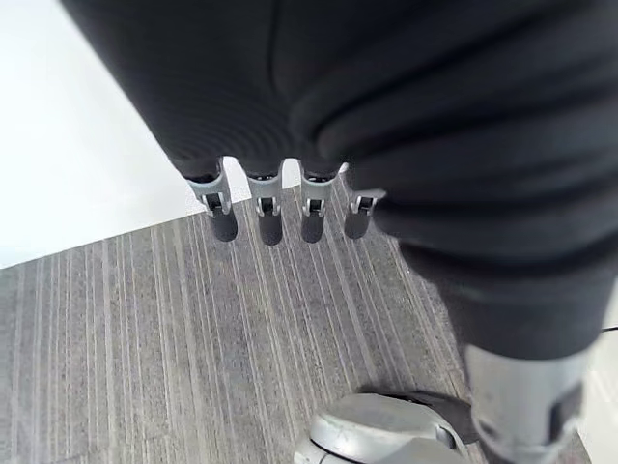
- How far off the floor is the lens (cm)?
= 54.8
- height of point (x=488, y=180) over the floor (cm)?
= 50.0
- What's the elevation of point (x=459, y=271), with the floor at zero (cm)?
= 48.1
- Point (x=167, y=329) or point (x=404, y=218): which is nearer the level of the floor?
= point (x=167, y=329)
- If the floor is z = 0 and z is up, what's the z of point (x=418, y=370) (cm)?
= 0.0
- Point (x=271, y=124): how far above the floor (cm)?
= 49.0
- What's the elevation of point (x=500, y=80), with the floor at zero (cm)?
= 51.3
